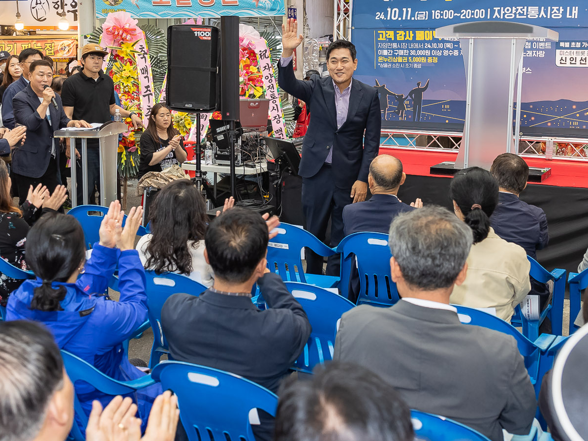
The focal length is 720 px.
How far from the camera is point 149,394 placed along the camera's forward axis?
7.99 feet

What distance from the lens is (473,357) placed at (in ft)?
6.40

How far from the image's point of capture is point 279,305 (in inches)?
99.3

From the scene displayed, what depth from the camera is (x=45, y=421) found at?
4.57 ft

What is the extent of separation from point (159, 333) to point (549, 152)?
5.20 metres

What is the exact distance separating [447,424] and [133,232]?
1.49 metres

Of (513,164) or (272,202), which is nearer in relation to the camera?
(513,164)

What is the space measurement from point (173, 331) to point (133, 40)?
8399 mm

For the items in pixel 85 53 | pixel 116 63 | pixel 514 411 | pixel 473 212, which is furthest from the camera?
pixel 116 63

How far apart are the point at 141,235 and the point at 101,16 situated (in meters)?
8.23

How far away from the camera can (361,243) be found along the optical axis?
3.56 meters

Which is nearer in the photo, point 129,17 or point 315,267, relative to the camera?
point 315,267

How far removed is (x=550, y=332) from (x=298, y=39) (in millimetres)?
2302

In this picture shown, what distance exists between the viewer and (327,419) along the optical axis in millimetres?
1222

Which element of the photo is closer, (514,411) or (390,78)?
(514,411)

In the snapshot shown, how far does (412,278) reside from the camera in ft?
6.95

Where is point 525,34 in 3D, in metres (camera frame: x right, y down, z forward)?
(1.81, -1.46, 5.55)

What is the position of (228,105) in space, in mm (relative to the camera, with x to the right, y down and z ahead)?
(-482, -849, 5254)

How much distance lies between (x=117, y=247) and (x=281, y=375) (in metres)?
0.88

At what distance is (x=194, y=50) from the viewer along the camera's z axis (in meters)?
5.32

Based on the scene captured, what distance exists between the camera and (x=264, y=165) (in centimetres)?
755

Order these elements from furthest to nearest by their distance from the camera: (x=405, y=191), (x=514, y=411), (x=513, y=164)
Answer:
(x=405, y=191), (x=513, y=164), (x=514, y=411)

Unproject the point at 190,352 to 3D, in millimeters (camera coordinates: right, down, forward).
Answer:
(-329, 417, 2359)
